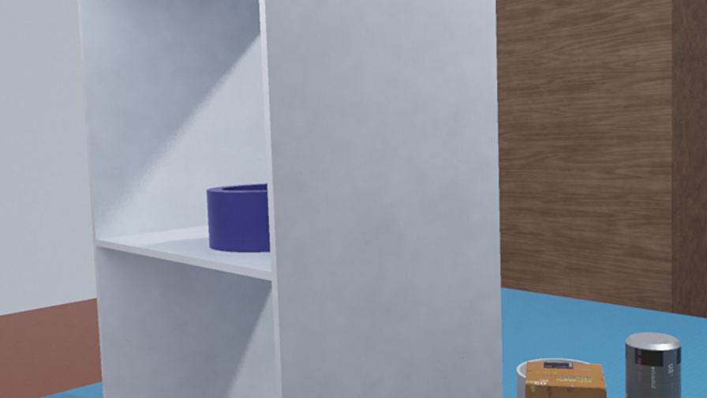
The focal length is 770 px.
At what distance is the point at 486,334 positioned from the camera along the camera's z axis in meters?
0.672

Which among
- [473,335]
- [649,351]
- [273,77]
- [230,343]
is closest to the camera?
[273,77]

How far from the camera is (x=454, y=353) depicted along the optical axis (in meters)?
0.644

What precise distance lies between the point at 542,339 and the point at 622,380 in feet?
0.720

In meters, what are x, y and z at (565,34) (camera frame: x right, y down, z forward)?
(0.640, -0.497, 2.321)

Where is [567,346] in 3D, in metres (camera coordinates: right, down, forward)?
(0.342, 0.235, 1.225)

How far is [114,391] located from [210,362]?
107 millimetres

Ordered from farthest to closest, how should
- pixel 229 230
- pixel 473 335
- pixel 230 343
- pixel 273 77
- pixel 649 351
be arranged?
pixel 230 343, pixel 649 351, pixel 473 335, pixel 229 230, pixel 273 77

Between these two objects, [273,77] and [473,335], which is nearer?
[273,77]

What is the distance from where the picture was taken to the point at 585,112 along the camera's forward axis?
2293mm

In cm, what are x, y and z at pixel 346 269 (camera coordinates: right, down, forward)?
(-0.5, 5.1, 55.7)

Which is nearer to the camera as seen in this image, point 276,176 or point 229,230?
point 276,176

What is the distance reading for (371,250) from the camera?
0.573 metres

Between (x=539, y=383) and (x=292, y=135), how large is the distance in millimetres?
330

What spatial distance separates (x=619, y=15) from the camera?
86.30 inches

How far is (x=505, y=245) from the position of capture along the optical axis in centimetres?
254.8

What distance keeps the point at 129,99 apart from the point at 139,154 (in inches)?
2.11

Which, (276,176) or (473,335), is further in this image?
(473,335)

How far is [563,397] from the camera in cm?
66.9

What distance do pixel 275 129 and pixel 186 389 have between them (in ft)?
1.290

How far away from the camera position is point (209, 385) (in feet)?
2.664

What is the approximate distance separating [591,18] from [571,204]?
557 millimetres

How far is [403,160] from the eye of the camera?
0.592 metres
